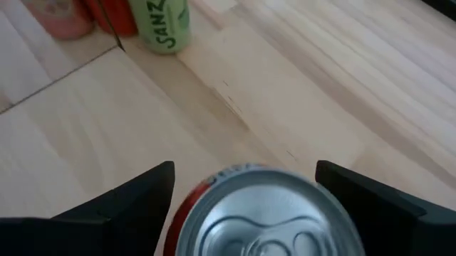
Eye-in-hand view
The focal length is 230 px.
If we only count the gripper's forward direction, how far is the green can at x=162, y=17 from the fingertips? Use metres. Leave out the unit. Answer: 0.173
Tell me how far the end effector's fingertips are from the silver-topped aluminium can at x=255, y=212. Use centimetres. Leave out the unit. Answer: 4.1
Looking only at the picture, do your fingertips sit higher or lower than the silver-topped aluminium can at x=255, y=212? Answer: higher
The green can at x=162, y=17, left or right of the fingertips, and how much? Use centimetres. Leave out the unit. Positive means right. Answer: -7.9
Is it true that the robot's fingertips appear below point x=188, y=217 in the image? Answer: no
